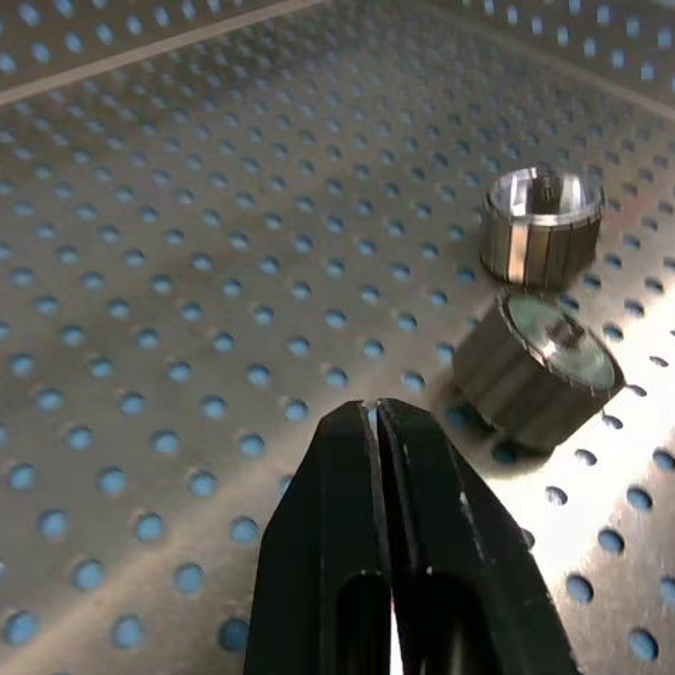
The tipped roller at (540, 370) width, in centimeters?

approximately 3.6 centimeters

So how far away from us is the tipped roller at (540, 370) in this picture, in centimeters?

approximately 13.0 centimeters

